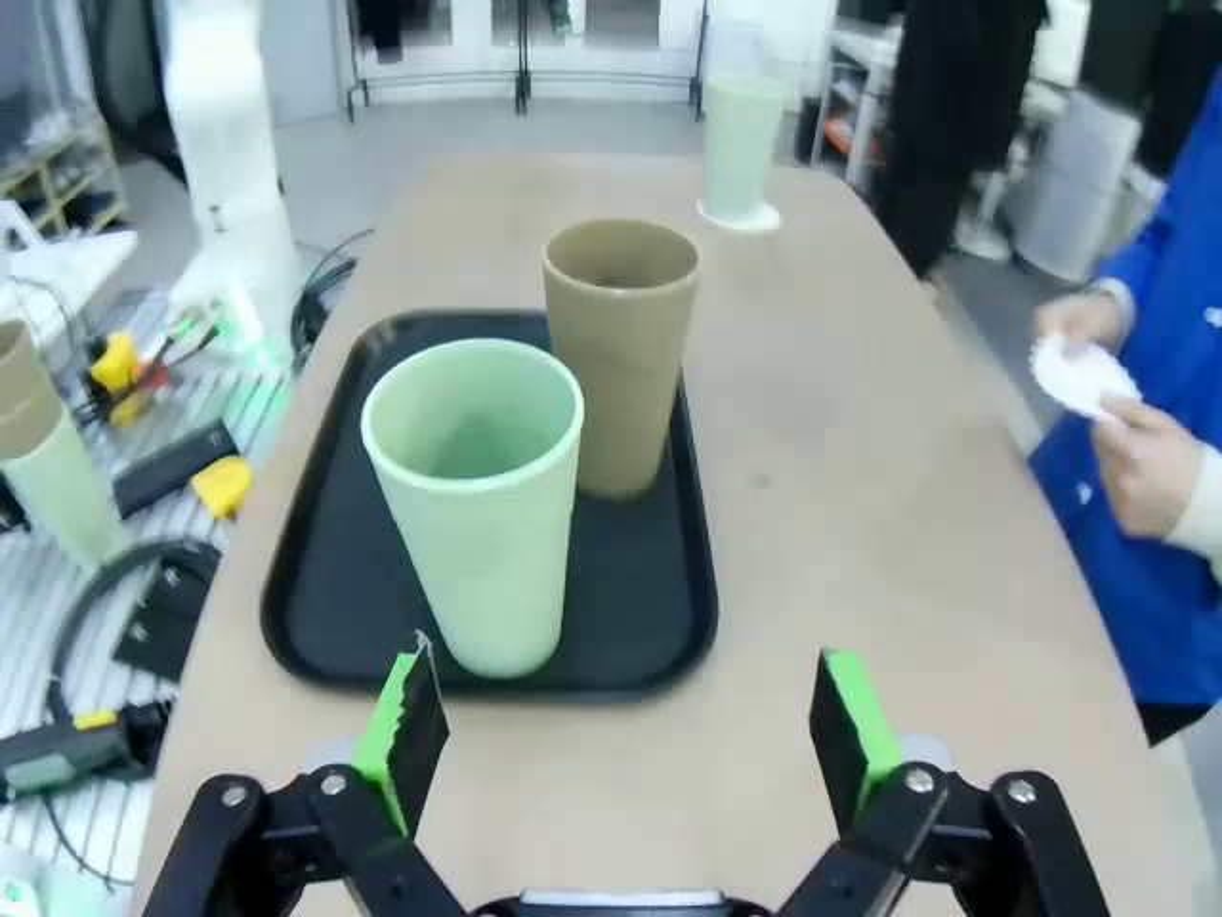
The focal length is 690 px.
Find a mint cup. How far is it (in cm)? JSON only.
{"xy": [476, 501], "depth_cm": 24.0}
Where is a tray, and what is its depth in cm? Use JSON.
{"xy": [327, 574], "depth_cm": 39.2}
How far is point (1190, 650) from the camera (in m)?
0.442
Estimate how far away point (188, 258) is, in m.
2.299
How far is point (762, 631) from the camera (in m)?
0.387
